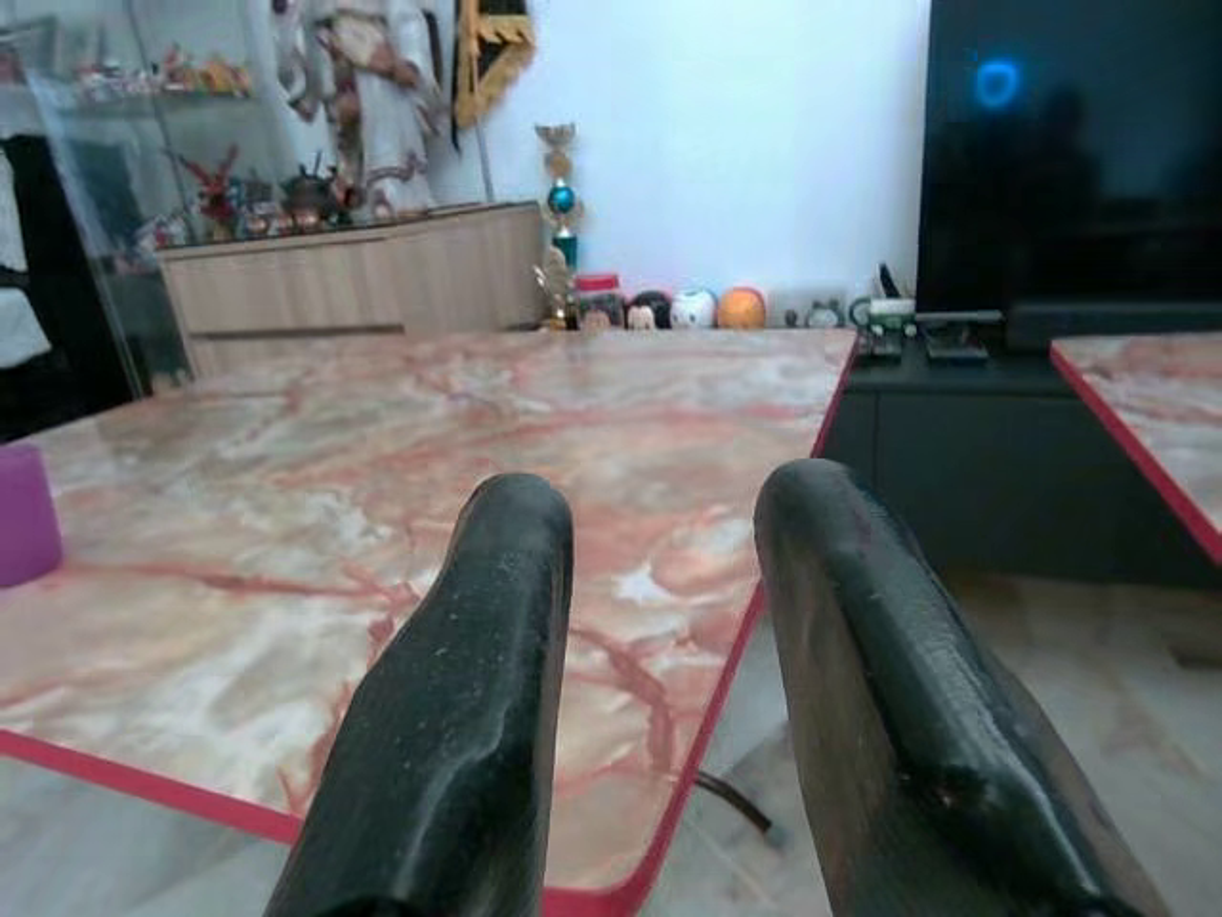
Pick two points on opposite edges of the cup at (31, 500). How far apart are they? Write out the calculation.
Actual size ≈ 9.0 cm
Edges: (31, 446), (31, 579)
Size in the image = 579 - 446 = 133 px
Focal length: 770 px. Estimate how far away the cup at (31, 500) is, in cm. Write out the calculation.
Depth = focal length × actual size / size in the image = 770 × 9.0 / 133 = 52.1 cm
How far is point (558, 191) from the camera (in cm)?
175.7
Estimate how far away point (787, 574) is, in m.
0.092
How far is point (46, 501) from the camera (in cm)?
52.8
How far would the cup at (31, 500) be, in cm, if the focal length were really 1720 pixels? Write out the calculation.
Depth = focal length × actual size / size in the image = 1720 × 9.0 / 133 = 116.4 cm
